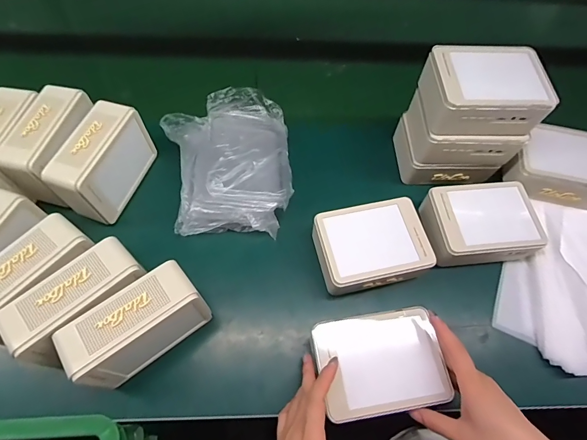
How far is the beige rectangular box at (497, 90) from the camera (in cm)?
47.6
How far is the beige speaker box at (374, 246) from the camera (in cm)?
49.1
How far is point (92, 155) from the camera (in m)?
0.465
